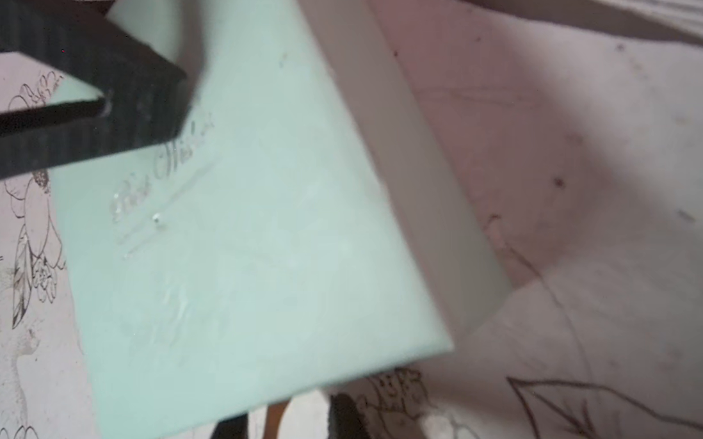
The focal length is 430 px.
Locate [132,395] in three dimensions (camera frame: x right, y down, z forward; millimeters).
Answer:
(-49, 36, 93)

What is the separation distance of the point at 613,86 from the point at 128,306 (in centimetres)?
10.3

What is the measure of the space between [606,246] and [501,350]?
26 mm

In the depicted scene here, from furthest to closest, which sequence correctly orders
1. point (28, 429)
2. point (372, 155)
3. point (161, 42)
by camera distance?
point (28, 429) > point (161, 42) > point (372, 155)

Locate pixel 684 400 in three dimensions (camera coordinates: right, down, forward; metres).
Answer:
(0.051, 0.026, 0.079)

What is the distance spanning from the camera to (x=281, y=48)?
7.0cm

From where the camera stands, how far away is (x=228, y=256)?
7.7 centimetres

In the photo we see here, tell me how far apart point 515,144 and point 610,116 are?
15 mm

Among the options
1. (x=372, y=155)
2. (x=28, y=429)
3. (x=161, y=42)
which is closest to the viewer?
(x=372, y=155)

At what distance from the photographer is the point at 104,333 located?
0.098 metres

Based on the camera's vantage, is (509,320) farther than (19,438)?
No

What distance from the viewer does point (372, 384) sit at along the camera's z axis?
0.105 meters

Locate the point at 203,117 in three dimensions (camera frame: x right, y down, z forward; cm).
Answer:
(-2.9, -1.9, 7.9)

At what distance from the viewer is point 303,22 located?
68 millimetres

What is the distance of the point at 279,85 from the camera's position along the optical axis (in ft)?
0.230

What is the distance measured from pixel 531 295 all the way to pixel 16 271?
9.29 inches

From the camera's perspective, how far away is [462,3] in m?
0.090

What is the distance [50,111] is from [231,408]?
0.063 meters

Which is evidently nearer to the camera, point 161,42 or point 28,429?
point 161,42

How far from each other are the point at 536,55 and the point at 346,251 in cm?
5.2

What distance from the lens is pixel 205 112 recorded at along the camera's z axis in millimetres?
79

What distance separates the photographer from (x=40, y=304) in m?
0.190

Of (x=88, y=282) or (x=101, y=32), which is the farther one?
(x=88, y=282)
